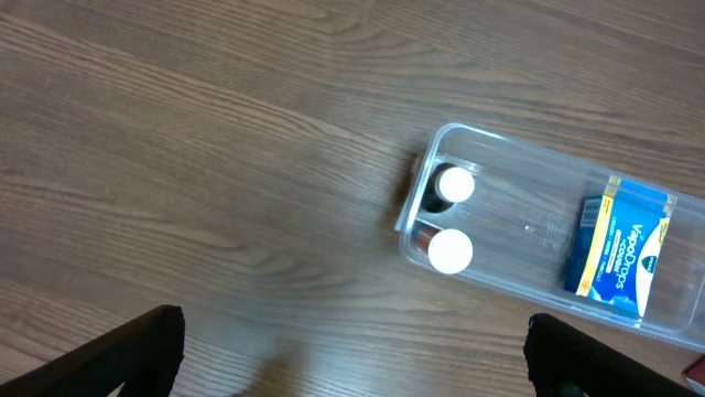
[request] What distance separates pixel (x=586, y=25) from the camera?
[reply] about 42.5 centimetres
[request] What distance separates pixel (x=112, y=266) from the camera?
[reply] about 40.1 centimetres
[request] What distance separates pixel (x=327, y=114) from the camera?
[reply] about 41.2 centimetres
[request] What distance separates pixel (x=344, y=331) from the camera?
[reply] about 41.1 centimetres
